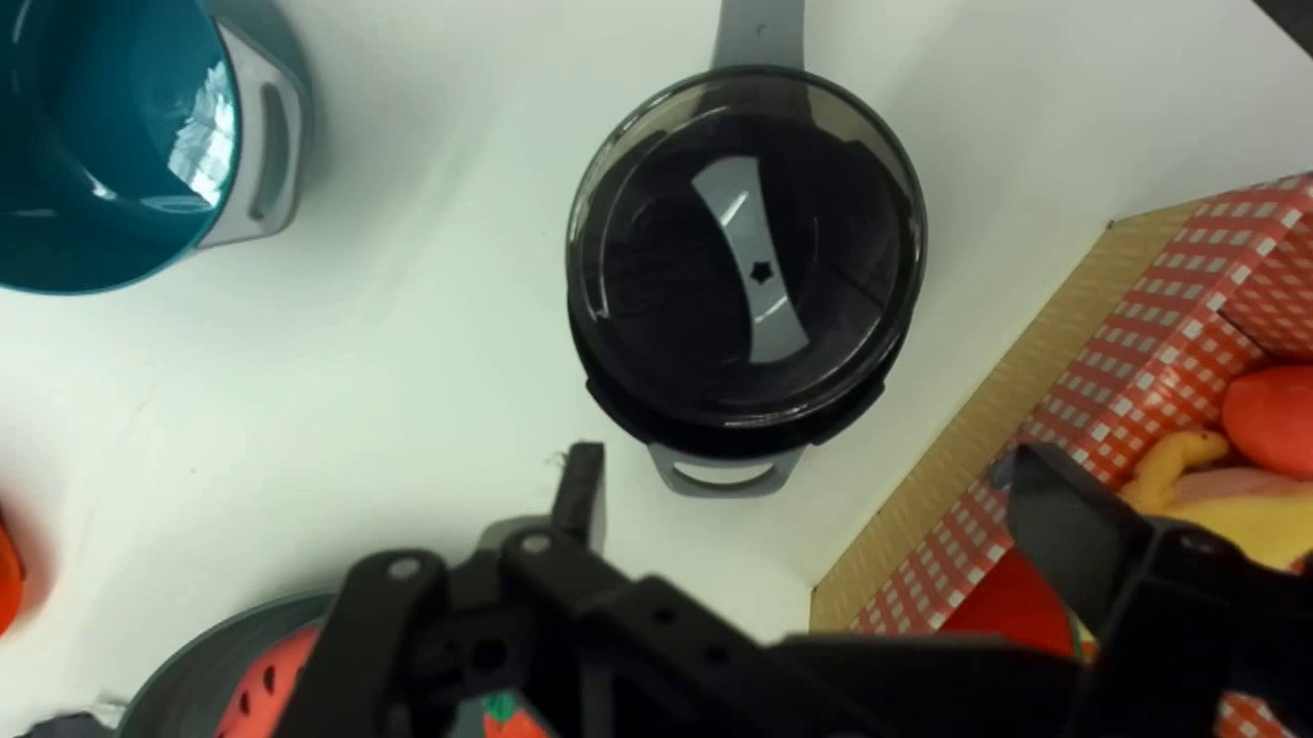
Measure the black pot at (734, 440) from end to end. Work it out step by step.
Physical span ≈ 12.5 cm
Opposite edges: (593, 398), (894, 134)
Span in pixels = √((894 − 593)² + (398 − 134)²) = 400 px
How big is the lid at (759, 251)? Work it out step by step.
Physical span ≈ 12.4 cm
Opposite edges: (593, 397), (893, 135)
Span in pixels = √((893 − 593)² + (397 − 135)²) = 398 px
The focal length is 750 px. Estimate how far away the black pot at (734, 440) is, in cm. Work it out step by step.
Depth = focal length × physical span ÷ span in pixels = 750 × 12.5 ÷ 400 = 23.4 cm
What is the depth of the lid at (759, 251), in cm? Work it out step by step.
Depth = focal length × physical span ÷ span in pixels = 750 × 12.4 ÷ 398 = 23.4 cm
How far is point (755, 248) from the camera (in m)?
0.22
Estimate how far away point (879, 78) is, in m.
0.30
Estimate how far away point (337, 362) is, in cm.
31.8
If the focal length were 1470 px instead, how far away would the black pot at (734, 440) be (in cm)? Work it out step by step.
Depth = focal length × physical span ÷ span in pixels = 1470 × 12.5 ÷ 400 = 45.9 cm
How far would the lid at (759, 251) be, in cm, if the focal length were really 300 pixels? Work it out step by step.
Depth = focal length × physical span ÷ span in pixels = 300 × 12.4 ÷ 398 = 9.3 cm
